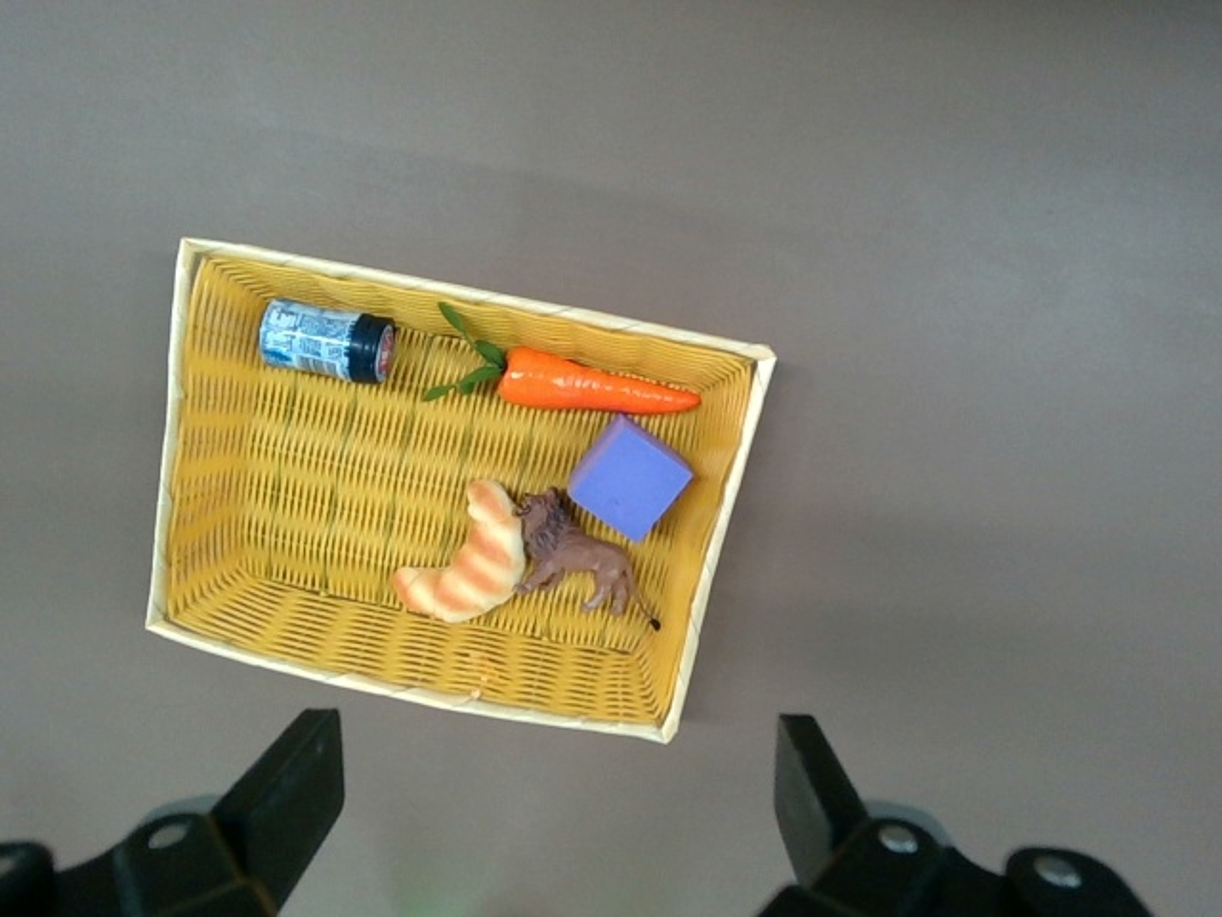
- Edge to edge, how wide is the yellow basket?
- Approx. 15.2 inches
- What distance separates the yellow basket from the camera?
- Approx. 22.3 inches
